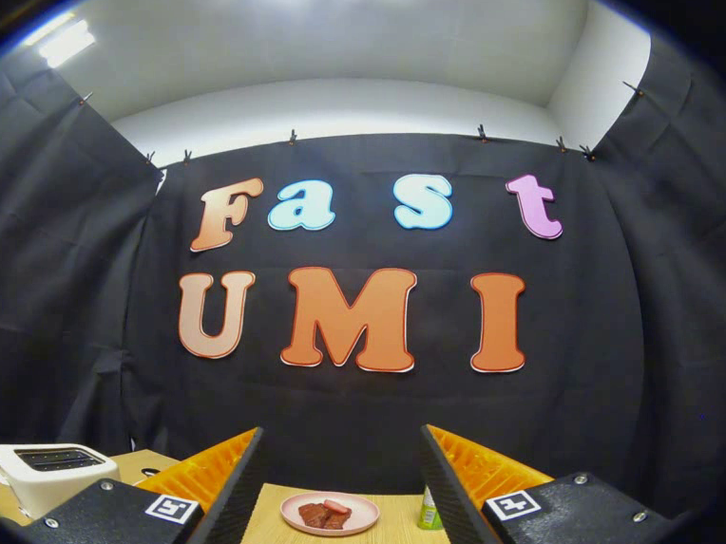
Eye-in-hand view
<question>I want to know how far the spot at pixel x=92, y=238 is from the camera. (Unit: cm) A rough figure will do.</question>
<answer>87</answer>
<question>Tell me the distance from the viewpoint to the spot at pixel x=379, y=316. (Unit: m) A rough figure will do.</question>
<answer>0.86</answer>
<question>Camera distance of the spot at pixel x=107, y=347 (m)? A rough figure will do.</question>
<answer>0.85</answer>
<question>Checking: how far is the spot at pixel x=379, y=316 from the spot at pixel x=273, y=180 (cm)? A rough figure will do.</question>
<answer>77</answer>
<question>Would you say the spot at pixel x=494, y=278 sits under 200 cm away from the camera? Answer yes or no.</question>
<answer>yes</answer>
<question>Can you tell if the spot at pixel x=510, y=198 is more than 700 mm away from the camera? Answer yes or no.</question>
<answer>yes</answer>
